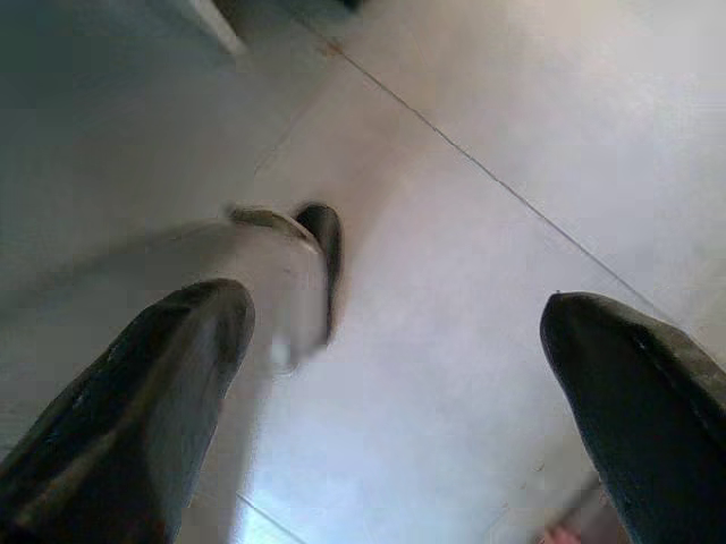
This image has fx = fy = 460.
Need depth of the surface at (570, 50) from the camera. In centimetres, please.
around 58.1 centimetres
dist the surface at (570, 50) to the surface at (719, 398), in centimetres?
around 63.5 centimetres
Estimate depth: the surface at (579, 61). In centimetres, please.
around 58.3 centimetres
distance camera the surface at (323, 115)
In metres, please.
around 0.597 metres
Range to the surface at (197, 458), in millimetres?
around 80 millimetres
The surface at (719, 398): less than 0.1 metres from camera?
yes
